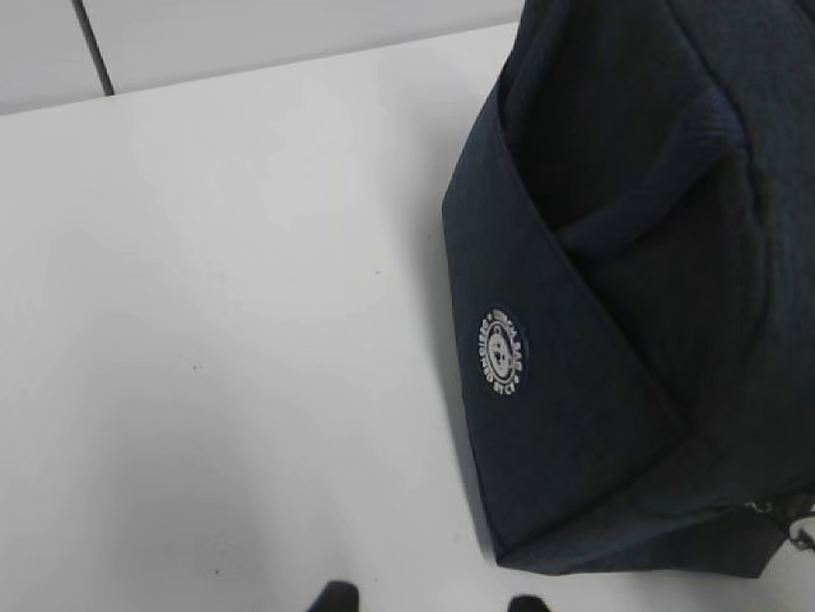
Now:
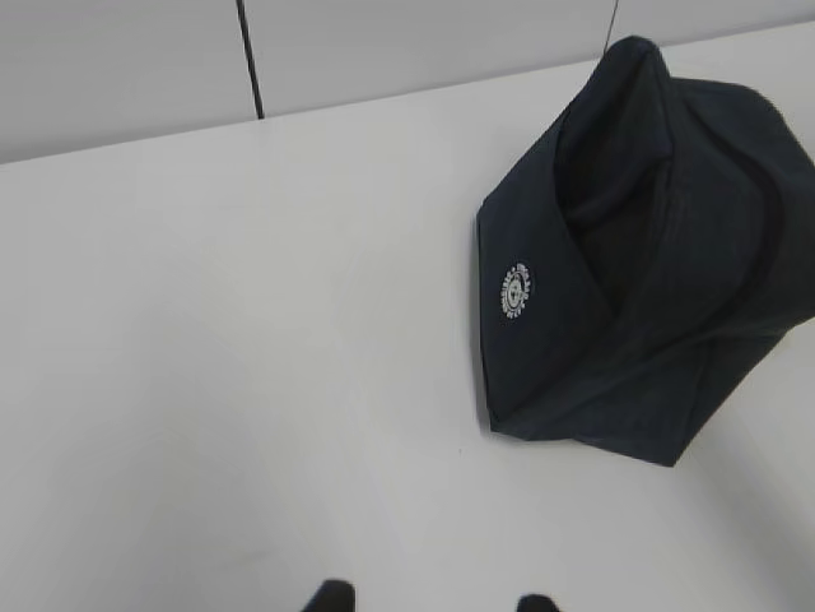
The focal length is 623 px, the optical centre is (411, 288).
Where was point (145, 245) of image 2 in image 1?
out of view
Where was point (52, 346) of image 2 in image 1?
out of view
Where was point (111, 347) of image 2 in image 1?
out of view
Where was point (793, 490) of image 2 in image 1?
out of view
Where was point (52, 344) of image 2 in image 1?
out of view
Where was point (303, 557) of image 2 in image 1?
out of view
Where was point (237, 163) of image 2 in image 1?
out of view
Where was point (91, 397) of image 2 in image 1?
out of view
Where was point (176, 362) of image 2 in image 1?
out of view
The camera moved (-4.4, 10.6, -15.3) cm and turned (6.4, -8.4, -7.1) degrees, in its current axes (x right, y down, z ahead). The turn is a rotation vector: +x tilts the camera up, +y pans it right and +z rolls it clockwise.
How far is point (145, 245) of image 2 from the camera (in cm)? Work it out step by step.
Same point in image 1: out of view, so can't triangulate
Depth: about 45.5 cm
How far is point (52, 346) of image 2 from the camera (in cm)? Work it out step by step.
Same point in image 1: out of view, so can't triangulate
Depth: about 41.0 cm
